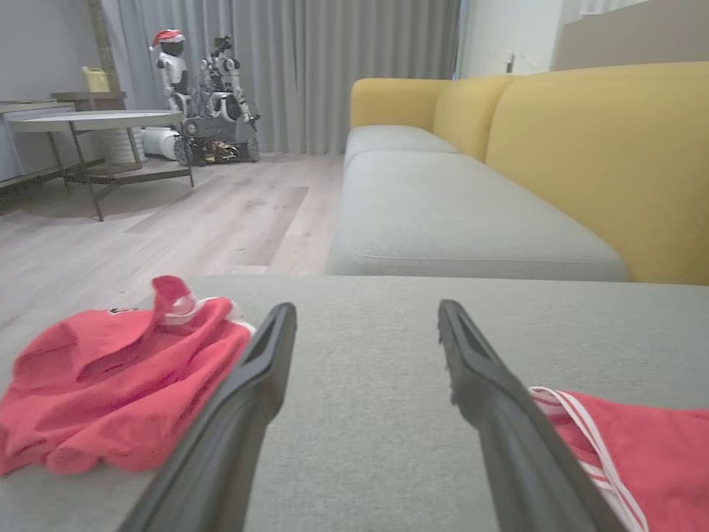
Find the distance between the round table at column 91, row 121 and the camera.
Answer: 1.695 m
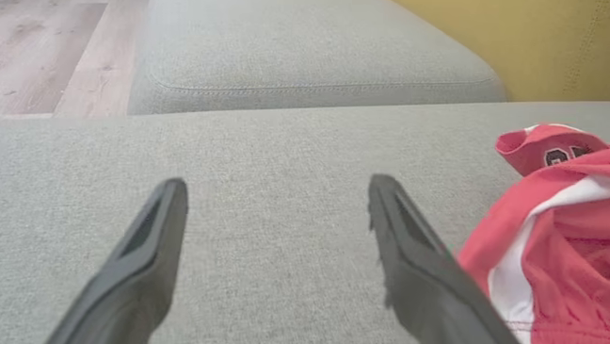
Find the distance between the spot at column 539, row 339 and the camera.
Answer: 0.211 m
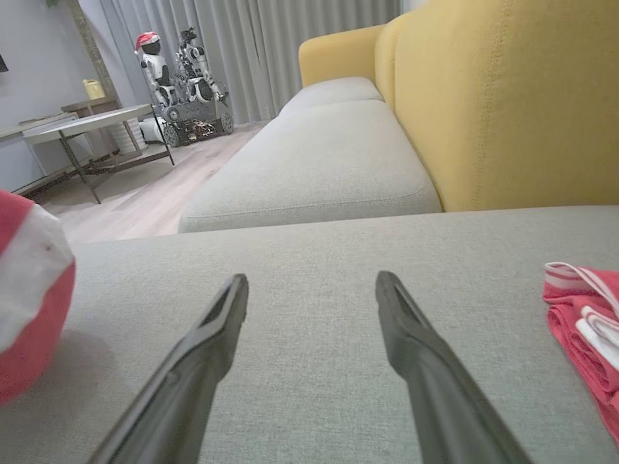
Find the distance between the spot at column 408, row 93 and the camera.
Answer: 1.042 m
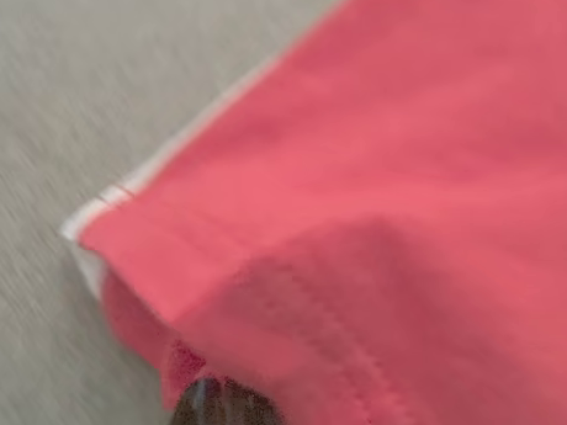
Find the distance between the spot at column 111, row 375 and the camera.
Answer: 0.136 m
